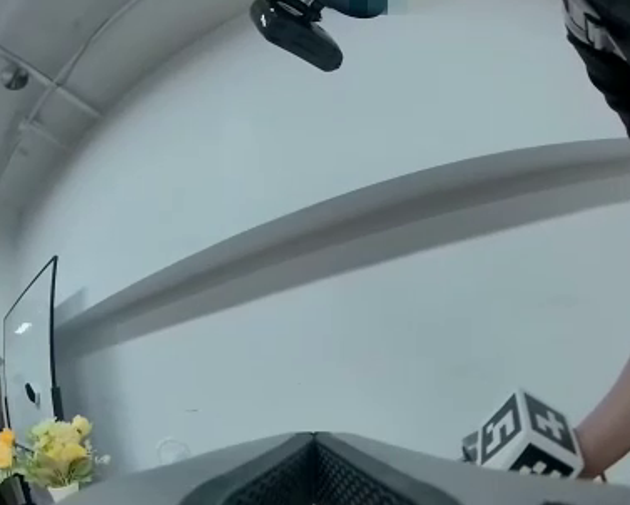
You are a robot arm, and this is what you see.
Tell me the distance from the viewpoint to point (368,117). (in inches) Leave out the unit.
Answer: 28.6
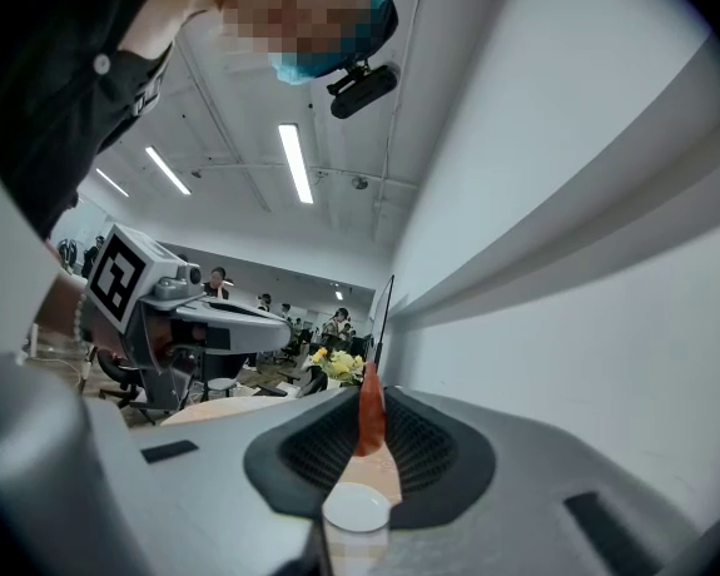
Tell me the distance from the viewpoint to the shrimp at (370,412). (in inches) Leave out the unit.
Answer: 3.7
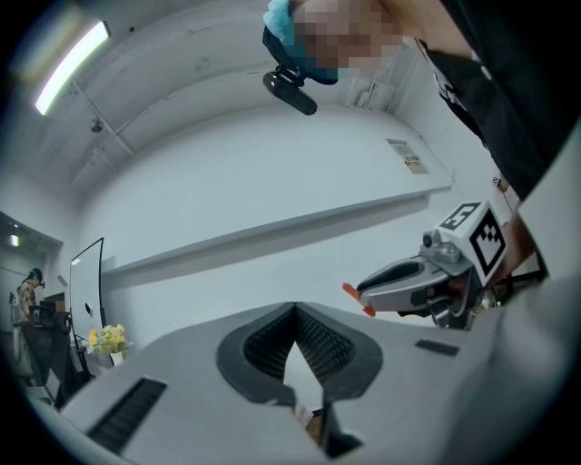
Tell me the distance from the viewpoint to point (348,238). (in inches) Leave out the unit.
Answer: 37.5
